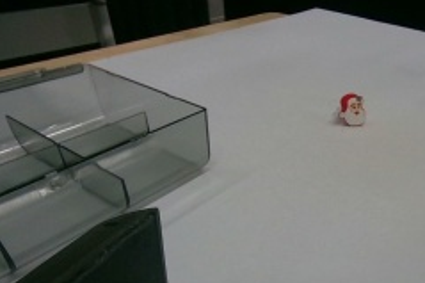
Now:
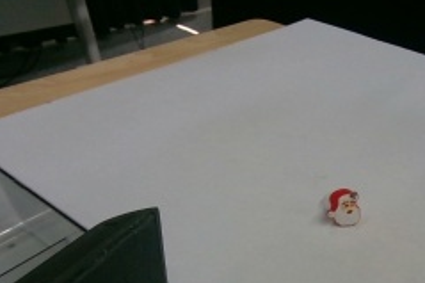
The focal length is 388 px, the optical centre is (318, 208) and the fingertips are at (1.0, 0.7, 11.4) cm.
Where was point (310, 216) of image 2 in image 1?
[324, 120]
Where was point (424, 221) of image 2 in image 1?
[418, 126]
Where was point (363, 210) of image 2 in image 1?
[368, 119]
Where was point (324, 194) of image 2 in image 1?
[336, 100]
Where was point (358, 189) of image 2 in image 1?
[363, 95]
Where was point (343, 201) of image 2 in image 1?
[351, 104]
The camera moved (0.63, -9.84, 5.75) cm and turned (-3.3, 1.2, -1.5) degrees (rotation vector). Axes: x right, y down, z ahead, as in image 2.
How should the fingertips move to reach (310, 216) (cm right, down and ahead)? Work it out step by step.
Same point in image 1: (324, 120)
Lens distortion: small
Corrected for the turn = (324, 120) rotated by (3.3, -1.2, 1.5) degrees = (319, 96)
Parallax in y = 96 − 216 = -120 px
Pixels from centre = 96 − 208 = -112 px
Depth = (focal length × move down − pixels from centre × move ahead) / parallax = (388 × (-9.84) − (-112) × 5.75) / (-120) = (-3817.92 − (-644)) / (-120) = -3173.92 / (-120) = 26.4 cm
Right of the camera = (x − centre x) × depth / focal length = (310 − 318) × 26.4 / 388 = -0.5 cm
Down from the camera = (y − centre y) × depth / focal length = (216 − 208) × 26.4 / 388 = 0.5 cm
Offset = (right, down, depth) − fingertips = (-0.5, 0.5, 26.4) − (1.0, 0.7, 11.4) = (-1.5, -0.2, 15.0) cm
Between the fingers? no
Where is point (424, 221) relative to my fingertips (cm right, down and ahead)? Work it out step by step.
Same point in image 1: (418, 126)
Lens distortion: small
Corrected for the turn = (418, 126) rotated by (3.3, -1.2, 1.5) degrees = (413, 105)
Parallax in y = 105 − 221 = -116 px
Pixels from centre = 105 − 208 = -103 px
Depth = (focal length × move down − pixels from centre × move ahead) / parallax = (388 × (-9.84) − (-103) × 5.75) / (-116) = (-3817.92 − (-592.25)) / (-116) = -3225.67 / (-116) = 27.8 cm
Right of the camera = (x − centre x) × depth / focal length = (424 − 318) × 27.8 / 388 = 7.6 cm
Down from the camera = (y − centre y) × depth / focal length = (221 − 208) × 27.8 / 388 = 0.9 cm
Offset = (right, down, depth) − fingertips = (7.6, 0.9, 27.8) − (1.0, 0.7, 11.4) = (6.6, 0.2, 16.4) cm
Between the fingers? no
